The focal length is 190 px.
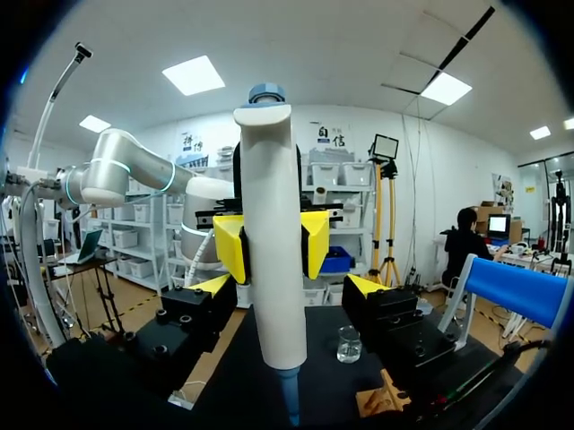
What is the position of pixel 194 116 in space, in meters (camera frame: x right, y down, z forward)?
(-1.535, -1.488, 2.459)

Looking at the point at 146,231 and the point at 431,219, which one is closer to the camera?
the point at 431,219

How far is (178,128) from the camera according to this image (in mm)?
2473

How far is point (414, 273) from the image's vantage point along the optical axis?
218.6cm

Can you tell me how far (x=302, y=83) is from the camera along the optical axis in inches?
74.65

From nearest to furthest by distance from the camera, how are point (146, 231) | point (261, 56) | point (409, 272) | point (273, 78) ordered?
point (261, 56) → point (273, 78) → point (409, 272) → point (146, 231)

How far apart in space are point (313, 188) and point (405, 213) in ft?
4.78

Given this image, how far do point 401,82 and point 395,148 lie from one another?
0.96 meters

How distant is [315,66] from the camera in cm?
156.6

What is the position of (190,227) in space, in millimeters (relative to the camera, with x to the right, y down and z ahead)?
(-174, 30, 295)

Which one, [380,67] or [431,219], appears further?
[431,219]

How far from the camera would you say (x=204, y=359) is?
100.1cm

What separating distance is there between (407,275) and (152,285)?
11.596 ft

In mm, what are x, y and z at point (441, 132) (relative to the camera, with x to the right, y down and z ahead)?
(2554, -1312, 2238)

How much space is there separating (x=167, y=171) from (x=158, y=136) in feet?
9.87

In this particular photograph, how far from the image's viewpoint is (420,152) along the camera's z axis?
226.6 centimetres

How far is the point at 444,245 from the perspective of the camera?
1680mm

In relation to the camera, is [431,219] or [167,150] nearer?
[431,219]

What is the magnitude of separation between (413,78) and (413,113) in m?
0.91

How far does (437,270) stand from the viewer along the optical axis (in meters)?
2.13

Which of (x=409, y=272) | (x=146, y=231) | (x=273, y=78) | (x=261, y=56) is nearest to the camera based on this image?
(x=261, y=56)

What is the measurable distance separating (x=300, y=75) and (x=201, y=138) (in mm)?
1661

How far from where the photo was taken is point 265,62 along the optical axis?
1.49m
